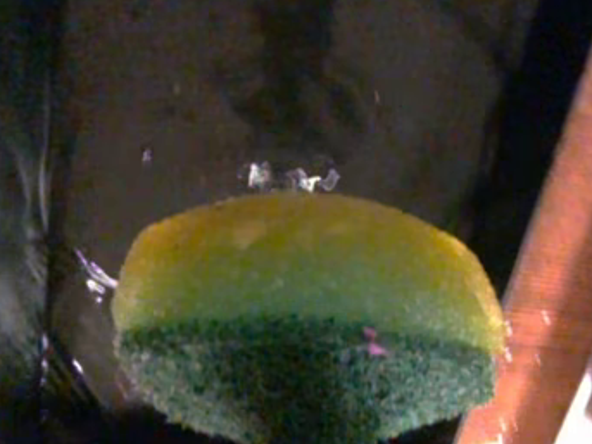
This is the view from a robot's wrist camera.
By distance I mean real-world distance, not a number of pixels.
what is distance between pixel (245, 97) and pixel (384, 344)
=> They're about 165 millimeters apart.
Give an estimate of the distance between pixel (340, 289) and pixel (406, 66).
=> Roughly 160 millimeters in a straight line.
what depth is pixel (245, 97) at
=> Its depth is about 218 millimeters.
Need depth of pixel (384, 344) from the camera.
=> 69 millimeters from the camera.
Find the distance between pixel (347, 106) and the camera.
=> 218 millimeters, roughly.
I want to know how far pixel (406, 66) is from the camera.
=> I'd say 213 millimeters.
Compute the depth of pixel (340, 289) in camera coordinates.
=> Roughly 72 millimeters.
